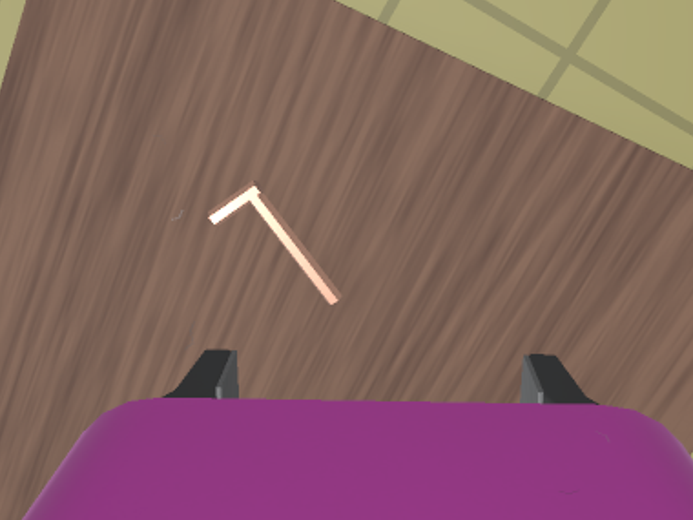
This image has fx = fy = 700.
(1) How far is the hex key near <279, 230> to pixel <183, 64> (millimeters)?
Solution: Approx. 50 mm.
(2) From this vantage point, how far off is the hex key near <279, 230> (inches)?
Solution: Approx. 7.5 in.
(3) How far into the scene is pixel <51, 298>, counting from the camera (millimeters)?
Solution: Approx. 209 mm.
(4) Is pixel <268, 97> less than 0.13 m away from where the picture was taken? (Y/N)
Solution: N.
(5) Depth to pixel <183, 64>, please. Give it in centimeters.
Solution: Approx. 18.0 cm.
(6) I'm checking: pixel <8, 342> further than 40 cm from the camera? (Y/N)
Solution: N.
